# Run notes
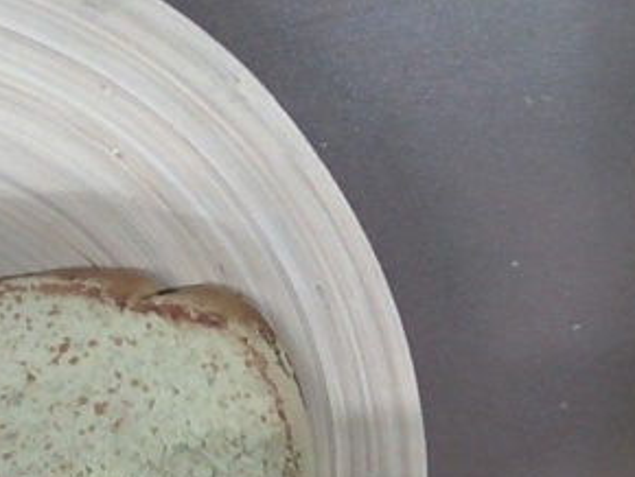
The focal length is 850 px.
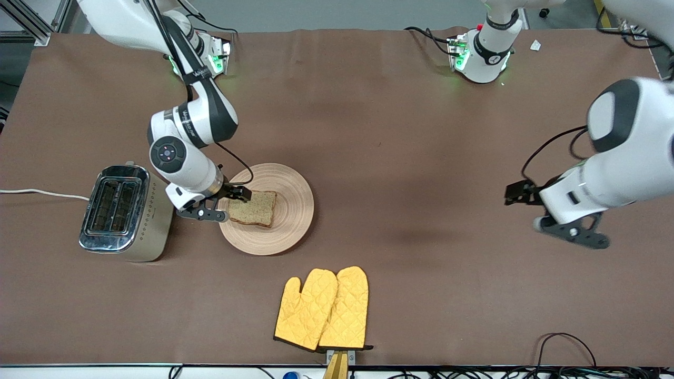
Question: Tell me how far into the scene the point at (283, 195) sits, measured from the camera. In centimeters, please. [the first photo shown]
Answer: 20.7 centimetres

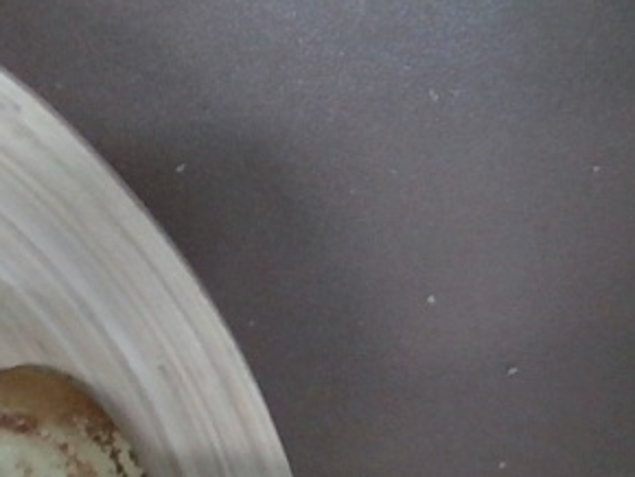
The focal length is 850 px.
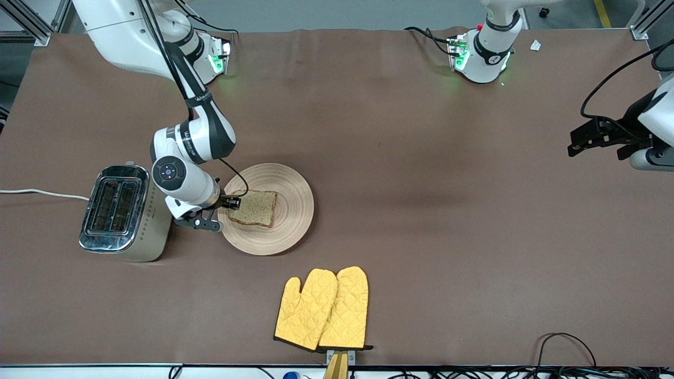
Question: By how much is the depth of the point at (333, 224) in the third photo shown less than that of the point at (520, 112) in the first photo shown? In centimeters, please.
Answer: 5.7 centimetres

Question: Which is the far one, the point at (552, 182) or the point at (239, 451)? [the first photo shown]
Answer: The point at (552, 182)

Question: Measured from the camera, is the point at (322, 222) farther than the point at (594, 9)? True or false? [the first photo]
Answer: False

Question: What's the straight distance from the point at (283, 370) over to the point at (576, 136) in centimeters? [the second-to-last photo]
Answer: 8.5 centimetres

